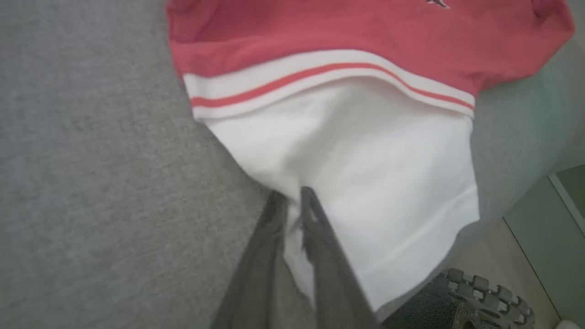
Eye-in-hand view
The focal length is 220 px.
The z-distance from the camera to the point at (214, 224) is 8 centimetres.
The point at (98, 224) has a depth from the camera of 7 centimetres.
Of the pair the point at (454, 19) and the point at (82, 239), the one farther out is the point at (454, 19).
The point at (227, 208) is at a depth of 9 centimetres.
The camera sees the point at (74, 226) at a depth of 7 centimetres.
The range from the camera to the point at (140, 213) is 8 centimetres.
